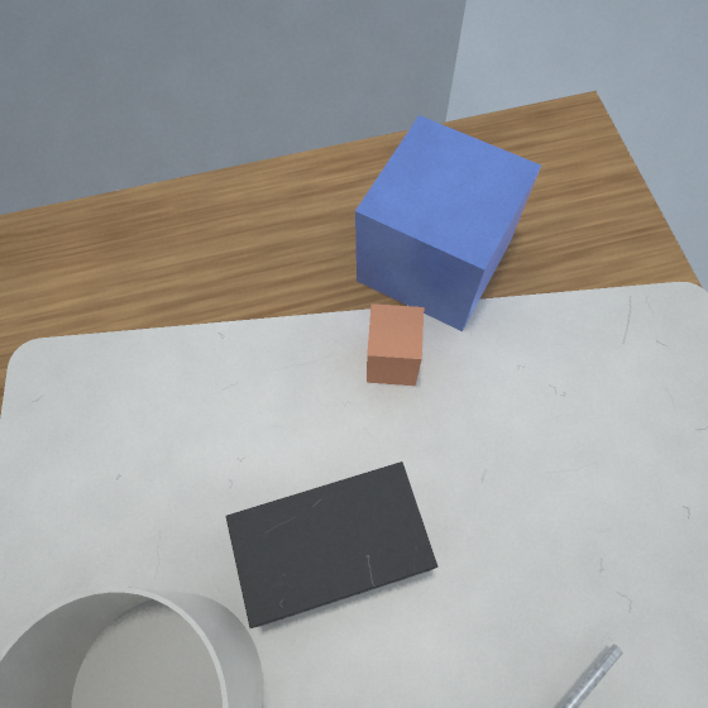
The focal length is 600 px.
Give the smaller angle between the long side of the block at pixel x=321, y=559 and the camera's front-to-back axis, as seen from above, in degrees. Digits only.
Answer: 75
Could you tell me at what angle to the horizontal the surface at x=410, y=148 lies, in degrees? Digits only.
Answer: 0
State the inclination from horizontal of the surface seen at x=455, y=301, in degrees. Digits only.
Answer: 90
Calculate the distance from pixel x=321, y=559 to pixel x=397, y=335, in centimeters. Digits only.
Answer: 9
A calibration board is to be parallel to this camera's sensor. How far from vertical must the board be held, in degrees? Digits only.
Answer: 67
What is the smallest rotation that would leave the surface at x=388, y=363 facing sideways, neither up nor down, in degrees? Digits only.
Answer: 1
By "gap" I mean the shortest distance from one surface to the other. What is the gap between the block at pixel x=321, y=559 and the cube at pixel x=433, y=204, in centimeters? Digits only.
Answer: 7
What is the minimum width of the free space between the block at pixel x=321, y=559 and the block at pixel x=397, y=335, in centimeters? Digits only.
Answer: 4
